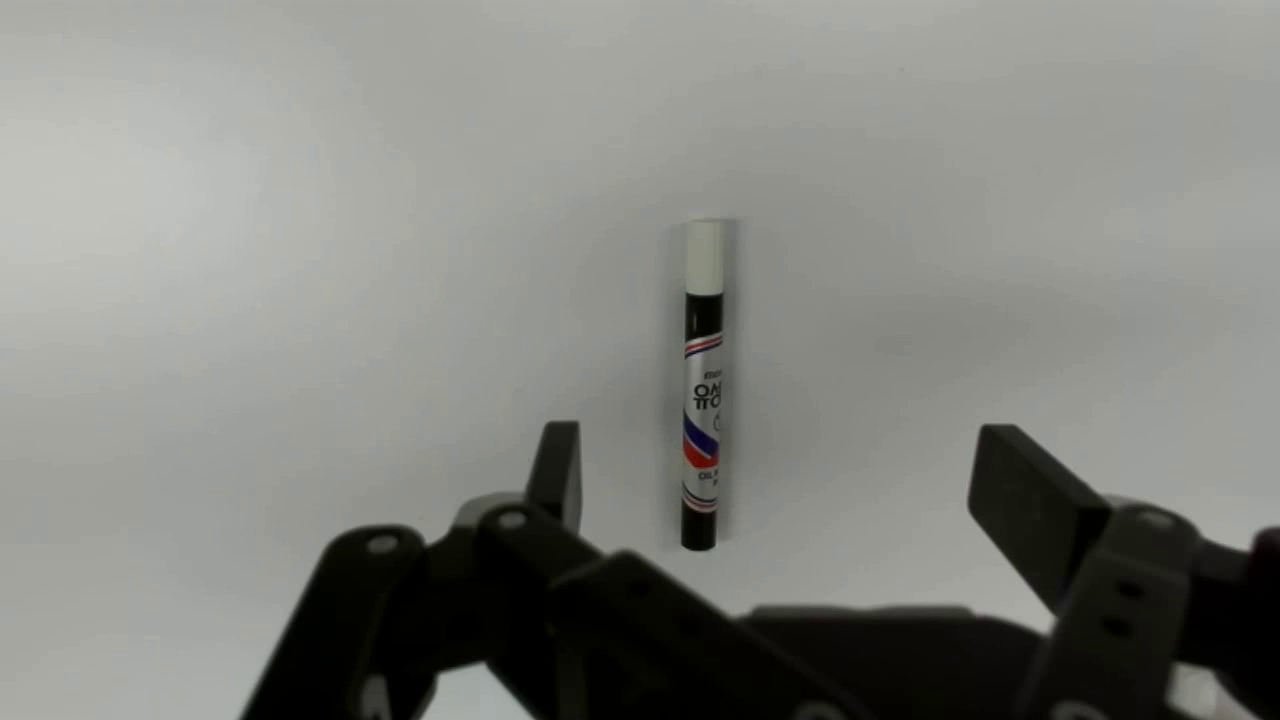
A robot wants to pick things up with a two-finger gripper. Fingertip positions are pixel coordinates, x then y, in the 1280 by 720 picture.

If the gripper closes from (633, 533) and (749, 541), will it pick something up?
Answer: No

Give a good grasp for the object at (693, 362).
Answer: [[658, 391], [743, 392]]

